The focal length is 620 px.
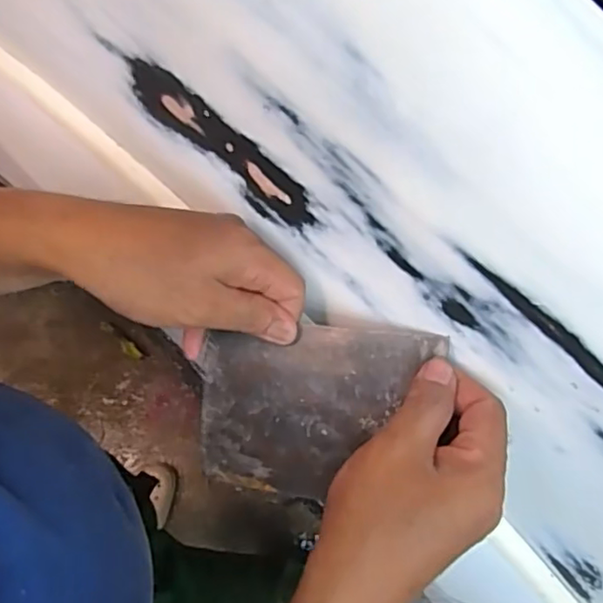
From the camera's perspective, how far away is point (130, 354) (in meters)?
1.476

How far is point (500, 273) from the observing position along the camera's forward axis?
281 mm

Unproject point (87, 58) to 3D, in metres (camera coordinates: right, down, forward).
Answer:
(-0.131, -0.149, 0.378)

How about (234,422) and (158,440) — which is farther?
(158,440)

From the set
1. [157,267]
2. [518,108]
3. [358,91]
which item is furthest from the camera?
[157,267]

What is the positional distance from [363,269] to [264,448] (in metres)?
0.119

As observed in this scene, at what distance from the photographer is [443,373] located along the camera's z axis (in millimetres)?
320

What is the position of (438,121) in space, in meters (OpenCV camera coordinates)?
(0.058, -0.076, 0.262)

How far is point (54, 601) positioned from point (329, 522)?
15.7cm

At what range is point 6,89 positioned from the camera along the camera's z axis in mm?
448

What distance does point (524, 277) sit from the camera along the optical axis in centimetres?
27.8

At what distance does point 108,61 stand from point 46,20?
0.059 metres

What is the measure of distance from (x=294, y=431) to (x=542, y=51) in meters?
0.227

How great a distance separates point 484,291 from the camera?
29.2cm

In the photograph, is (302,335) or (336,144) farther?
(302,335)

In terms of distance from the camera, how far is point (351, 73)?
272 millimetres

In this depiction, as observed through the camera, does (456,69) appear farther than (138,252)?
No

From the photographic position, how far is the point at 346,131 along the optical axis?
28.7 centimetres

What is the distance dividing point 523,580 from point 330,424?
0.199 metres

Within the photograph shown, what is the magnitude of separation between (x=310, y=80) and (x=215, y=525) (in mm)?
1194

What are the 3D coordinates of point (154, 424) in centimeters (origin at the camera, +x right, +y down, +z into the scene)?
(-33.8, 28.4, 142.0)

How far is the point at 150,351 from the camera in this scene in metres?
1.480

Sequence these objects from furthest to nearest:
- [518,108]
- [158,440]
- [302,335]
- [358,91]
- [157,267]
1. [158,440]
2. [302,335]
3. [157,267]
4. [358,91]
5. [518,108]
